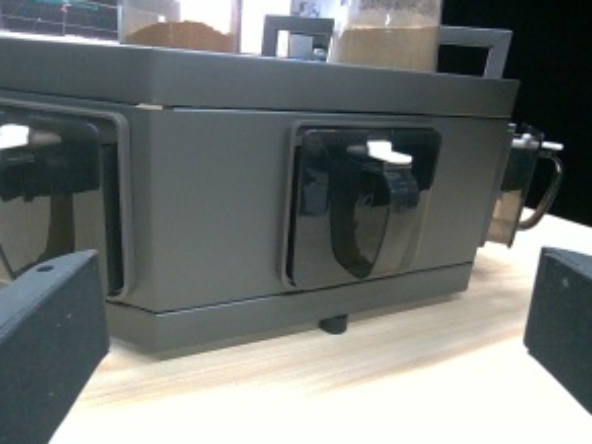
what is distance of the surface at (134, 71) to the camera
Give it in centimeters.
Around 15.9 centimeters.
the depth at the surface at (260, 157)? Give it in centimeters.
The surface at (260, 157) sits about 18.7 centimeters away.
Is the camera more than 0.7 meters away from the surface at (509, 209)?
no
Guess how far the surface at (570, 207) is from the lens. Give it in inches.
42.5 inches, roughly.
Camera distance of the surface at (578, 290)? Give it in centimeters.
I'd say 8.4 centimeters.
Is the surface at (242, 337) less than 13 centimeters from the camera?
no
